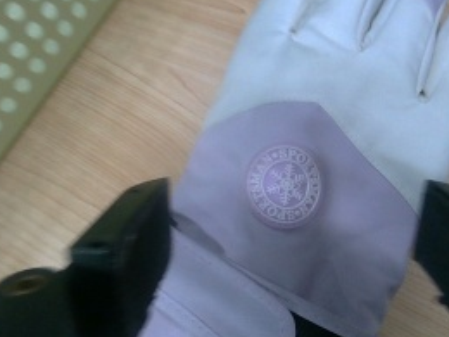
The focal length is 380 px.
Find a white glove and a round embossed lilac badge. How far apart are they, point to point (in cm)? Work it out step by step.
White glove: pixel (342, 114), depth ~ 14.0 cm
Round embossed lilac badge: pixel (284, 175), depth ~ 13.1 cm
Gap across the image ~ 3.2 cm
Depth gap = 14.0 - 13.1 = 0.9 cm
Straight-line distance = sqrt(gap across the image**2 + depth gap**2) = sqrt(3.2**2 + 0.9**2) = 3.3 cm
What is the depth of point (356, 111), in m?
0.141
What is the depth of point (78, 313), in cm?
6.7
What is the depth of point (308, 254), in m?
0.132
